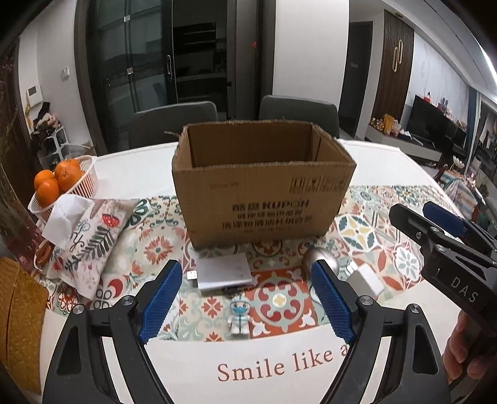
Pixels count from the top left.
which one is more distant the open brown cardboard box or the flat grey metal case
flat grey metal case
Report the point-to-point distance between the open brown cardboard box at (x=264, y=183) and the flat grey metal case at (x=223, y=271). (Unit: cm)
13.1
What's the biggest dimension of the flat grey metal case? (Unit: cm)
7.4
